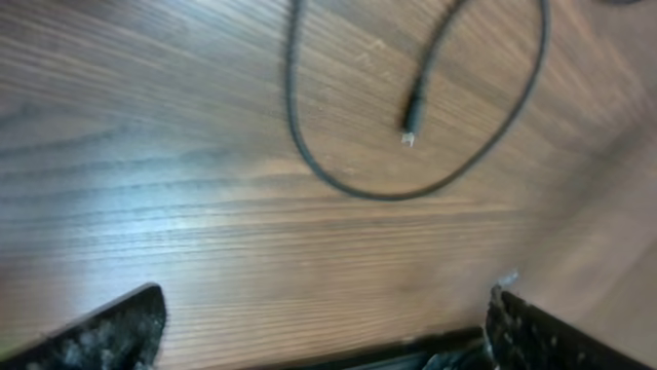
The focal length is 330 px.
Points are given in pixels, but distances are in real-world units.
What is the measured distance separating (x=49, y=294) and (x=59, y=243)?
0.036m

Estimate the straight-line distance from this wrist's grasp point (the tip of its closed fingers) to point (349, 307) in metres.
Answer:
0.238

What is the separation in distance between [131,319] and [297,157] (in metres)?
0.136

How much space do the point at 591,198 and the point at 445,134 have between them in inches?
12.89

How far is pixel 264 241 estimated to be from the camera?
227mm

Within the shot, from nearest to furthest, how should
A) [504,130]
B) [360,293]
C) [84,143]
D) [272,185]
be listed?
1. [84,143]
2. [272,185]
3. [504,130]
4. [360,293]

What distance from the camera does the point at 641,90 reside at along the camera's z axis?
1.131ft

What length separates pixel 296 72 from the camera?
0.174m

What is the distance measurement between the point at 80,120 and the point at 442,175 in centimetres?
24.0

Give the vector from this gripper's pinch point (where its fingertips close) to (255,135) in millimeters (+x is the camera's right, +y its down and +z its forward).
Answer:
(-40, -62, 88)

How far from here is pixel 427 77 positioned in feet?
0.701

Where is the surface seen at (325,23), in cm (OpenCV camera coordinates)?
(-0.2, -8.2, 16.7)

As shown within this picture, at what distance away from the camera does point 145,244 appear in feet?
0.620

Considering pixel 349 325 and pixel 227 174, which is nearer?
pixel 227 174

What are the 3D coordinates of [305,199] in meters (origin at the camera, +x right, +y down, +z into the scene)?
(-0.016, 0.009, 0.223)

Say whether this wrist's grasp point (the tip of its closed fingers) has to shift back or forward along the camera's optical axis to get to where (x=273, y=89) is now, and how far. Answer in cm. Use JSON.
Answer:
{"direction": "forward", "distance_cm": 7.9}

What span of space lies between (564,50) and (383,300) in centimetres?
26.9

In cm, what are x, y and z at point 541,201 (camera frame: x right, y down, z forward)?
(24.2, 1.8, 37.8)

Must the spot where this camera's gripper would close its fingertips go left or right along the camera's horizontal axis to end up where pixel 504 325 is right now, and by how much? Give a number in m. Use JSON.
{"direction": "right", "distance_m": 0.046}

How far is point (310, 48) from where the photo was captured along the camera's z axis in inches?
6.73

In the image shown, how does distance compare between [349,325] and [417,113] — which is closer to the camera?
[417,113]

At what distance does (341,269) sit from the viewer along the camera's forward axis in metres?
0.280

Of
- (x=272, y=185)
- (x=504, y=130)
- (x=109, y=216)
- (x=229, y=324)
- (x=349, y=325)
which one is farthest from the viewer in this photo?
(x=349, y=325)

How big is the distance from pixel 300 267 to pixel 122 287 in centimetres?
11.7

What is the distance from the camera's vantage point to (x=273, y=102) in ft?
0.582

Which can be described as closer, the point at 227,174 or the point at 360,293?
the point at 227,174

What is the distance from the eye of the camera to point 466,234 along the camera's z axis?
1.125 ft
